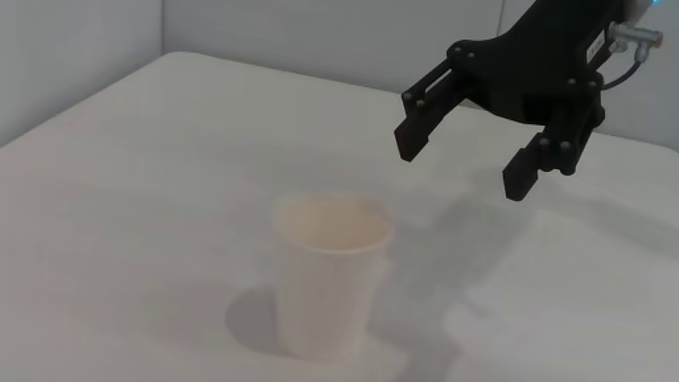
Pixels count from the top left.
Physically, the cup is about 99 millimeters in length.
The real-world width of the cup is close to 62 millimeters.
